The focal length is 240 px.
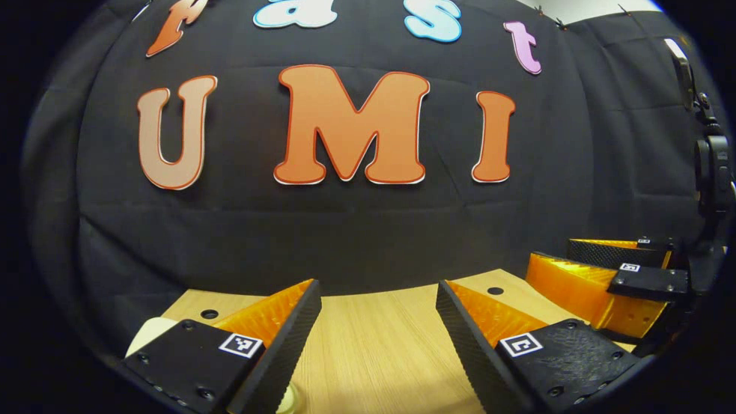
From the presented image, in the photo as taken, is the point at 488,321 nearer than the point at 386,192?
Yes

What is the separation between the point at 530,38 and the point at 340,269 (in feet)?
3.56

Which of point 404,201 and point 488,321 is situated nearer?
point 488,321

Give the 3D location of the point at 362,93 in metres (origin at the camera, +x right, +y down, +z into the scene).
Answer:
(-0.016, -0.290, 0.484)

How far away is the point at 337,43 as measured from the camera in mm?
430

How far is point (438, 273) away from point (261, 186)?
1.908 ft

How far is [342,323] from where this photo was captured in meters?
0.55

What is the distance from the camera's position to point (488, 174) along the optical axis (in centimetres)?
63.4

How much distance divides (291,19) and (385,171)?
0.50 m

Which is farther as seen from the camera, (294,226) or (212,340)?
(294,226)

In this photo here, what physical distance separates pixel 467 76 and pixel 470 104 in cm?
9.3

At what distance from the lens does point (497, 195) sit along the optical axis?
2.260 ft

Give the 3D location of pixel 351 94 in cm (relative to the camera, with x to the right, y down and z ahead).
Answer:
(-3.9, -28.2, 47.9)

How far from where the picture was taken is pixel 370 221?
0.60m

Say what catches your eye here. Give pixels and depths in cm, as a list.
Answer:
- wooden table (379, 362): 40.8 cm
- black cloth wall (347, 228): 59.5 cm

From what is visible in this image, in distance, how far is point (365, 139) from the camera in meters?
0.52

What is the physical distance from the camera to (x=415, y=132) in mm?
540

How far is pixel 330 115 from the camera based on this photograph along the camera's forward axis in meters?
0.48
